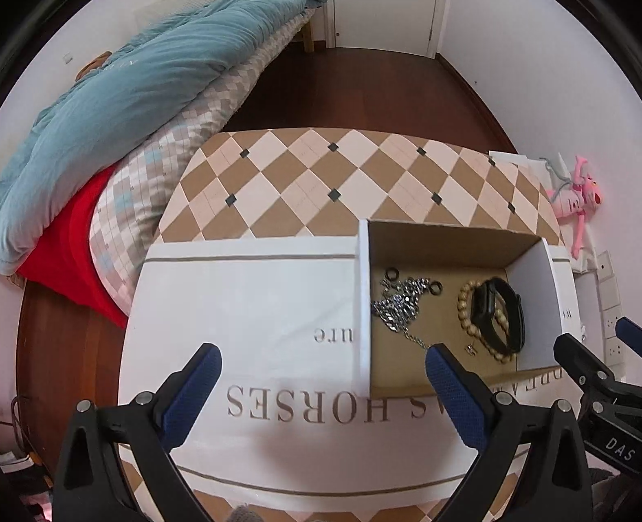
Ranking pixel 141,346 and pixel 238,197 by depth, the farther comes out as pixel 238,197.
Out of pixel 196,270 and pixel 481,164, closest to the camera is pixel 196,270.
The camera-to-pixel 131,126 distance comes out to 10.3 in.
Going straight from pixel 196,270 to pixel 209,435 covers 6.6 in.
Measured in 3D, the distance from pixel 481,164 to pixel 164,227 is 17.4 in.
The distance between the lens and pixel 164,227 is 10.5 in.
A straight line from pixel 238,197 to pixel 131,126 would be 9.4 in long.
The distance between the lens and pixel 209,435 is 6.8 in.
